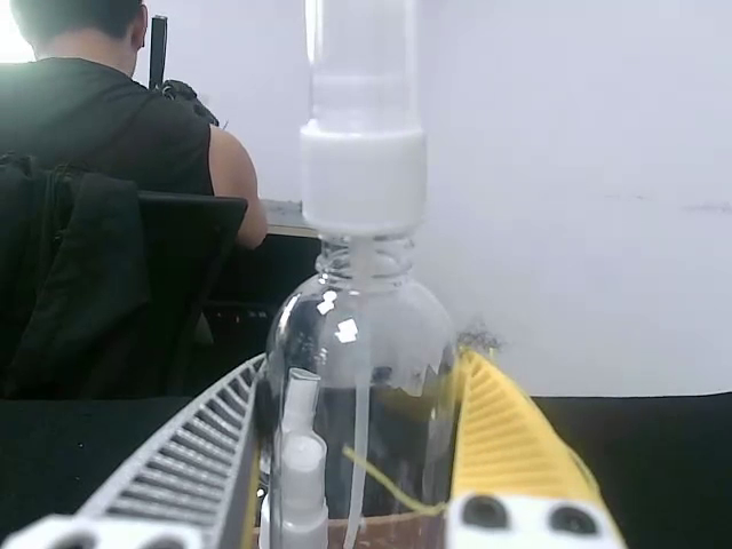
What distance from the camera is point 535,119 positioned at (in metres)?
1.21

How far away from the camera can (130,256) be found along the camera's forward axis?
55.2 cm

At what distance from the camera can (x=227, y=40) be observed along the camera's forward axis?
1.82 meters

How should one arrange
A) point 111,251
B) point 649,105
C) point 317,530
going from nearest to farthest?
point 317,530 < point 111,251 < point 649,105

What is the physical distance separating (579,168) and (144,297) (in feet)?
2.90

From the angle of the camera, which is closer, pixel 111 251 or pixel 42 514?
pixel 42 514

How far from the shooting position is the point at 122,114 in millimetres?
649

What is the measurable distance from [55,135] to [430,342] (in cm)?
65.4

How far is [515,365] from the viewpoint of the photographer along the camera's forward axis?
3.774 ft

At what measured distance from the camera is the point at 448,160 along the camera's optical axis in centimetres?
156.9

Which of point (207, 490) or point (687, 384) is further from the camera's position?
point (687, 384)

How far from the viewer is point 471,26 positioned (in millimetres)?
1539

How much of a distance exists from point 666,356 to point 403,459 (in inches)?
34.27

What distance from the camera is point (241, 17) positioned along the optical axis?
1.81 m

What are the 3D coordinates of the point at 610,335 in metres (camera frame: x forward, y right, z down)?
(0.928, 0.457, 0.119)

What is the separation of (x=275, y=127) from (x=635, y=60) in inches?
48.78

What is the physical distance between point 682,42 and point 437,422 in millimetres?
1030

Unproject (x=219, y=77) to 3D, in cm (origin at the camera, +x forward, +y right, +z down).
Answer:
(184.2, -47.7, -67.8)

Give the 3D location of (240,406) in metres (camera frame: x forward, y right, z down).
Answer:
(0.106, -0.023, 0.028)

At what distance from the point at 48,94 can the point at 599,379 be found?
0.96 m

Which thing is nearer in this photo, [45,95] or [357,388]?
[357,388]

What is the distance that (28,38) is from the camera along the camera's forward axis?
70.4 cm

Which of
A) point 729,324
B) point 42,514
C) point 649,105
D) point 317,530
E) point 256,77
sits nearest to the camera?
point 317,530
